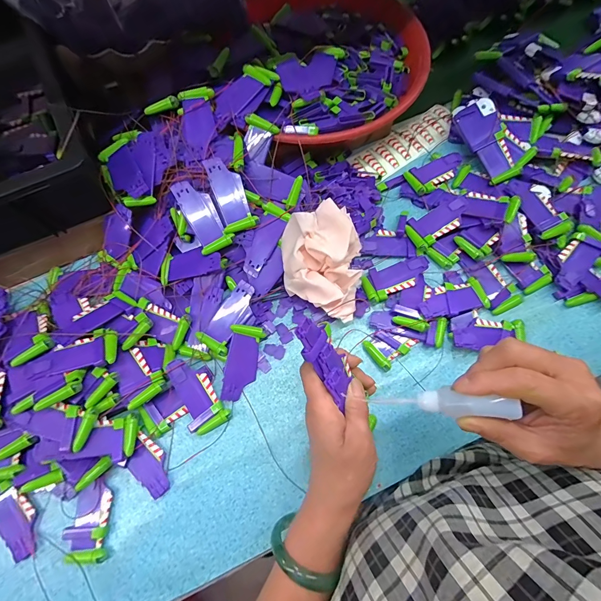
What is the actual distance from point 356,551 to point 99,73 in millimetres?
652

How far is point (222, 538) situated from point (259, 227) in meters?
0.350

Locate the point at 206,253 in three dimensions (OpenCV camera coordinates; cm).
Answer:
(-11.2, -5.6, 37.9)

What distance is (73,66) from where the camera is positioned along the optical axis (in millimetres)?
454

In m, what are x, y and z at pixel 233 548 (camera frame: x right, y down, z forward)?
(-0.071, 0.261, 0.334)

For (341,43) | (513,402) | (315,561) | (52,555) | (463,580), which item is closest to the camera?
(463,580)

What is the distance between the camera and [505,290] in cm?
41.0

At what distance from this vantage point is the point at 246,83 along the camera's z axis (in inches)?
15.66

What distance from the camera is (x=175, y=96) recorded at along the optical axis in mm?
385

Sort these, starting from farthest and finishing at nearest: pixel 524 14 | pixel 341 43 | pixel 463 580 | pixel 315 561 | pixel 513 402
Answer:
pixel 524 14 → pixel 341 43 → pixel 315 561 → pixel 513 402 → pixel 463 580

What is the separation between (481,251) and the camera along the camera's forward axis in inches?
16.28

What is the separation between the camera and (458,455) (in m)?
0.327

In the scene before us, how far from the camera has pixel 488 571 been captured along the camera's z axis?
6.98 inches

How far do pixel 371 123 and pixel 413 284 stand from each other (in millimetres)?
205

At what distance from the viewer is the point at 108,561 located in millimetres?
327

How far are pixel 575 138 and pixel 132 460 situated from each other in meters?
0.738

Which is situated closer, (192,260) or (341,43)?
(192,260)

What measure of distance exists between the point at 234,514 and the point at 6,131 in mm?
571

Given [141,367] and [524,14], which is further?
[524,14]

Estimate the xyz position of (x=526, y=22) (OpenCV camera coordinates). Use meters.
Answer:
(0.416, -0.513, 0.585)

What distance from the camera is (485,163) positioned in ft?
1.473

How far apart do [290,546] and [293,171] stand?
413 millimetres

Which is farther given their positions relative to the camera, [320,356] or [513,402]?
[320,356]
